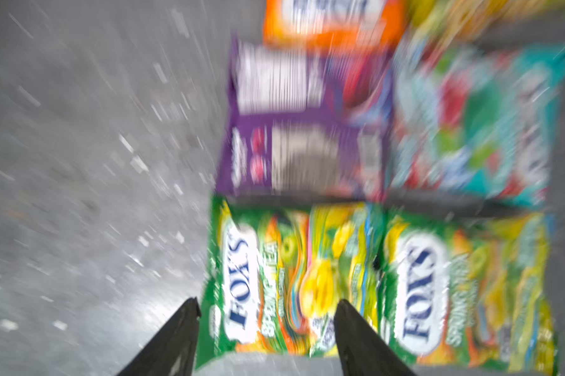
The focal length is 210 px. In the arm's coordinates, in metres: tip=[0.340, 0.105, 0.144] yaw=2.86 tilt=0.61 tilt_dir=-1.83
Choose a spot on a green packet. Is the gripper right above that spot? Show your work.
Green packet: at (292, 260)
Where the gripper would land: (272, 269)
Gap right in the picture ~ 0.017 m
Gap up in the picture ~ 0.007 m
Picture right, in the arm's axes = (cos(yaw), sin(yaw)) = (cos(2.86), sin(2.86)) = (-0.961, 0.278)
Picture up, in the arm's axes = (-sin(yaw), cos(yaw)) = (-0.278, -0.961)
Move = gap right * picture right + gap up * picture up = 0.017 * (-0.961, 0.278) + 0.007 * (-0.278, -0.961) = (-0.018, -0.002) m
Target = tip + move = (0.340, 0.105) + (-0.018, -0.002) = (0.322, 0.103) m
Length of the move = sqrt((-0.018)**2 + (-0.002)**2) = 0.018 m
Lined up (within 0.02 m)? 0.018 < 0.02, so yes
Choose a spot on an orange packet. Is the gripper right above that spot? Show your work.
Orange packet: at (321, 24)
Where the gripper would land: (272, 269)
Gap right in the picture ~ 0.043 m
Gap up in the picture ~ 0.201 m
Picture right, in the arm's axes = (cos(yaw), sin(yaw)) = (cos(2.86), sin(2.86)) = (-0.961, 0.278)
Picture up, in the arm's axes = (-sin(yaw), cos(yaw)) = (-0.278, -0.961)
Move = gap right * picture right + gap up * picture up = 0.043 * (-0.961, 0.278) + 0.201 * (-0.278, -0.961) = (-0.097, -0.181) m
Target = tip + move = (0.340, 0.105) + (-0.097, -0.181) = (0.243, -0.076) m
Length of the move = sqrt((-0.097)**2 + (-0.181)**2) = 0.205 m
Lined up (within 0.02 m)? 0.205 >= 0.02, so no
